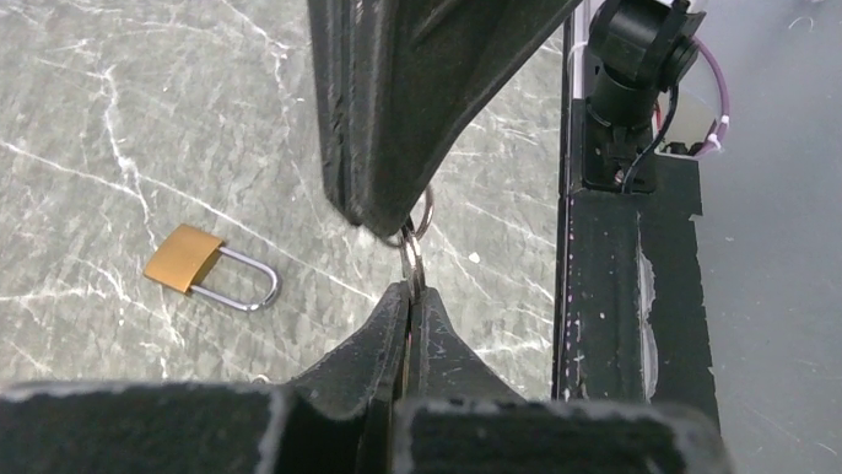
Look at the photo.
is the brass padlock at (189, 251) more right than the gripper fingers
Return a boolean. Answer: False
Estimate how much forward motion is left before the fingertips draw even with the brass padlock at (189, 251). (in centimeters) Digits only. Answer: 19.8
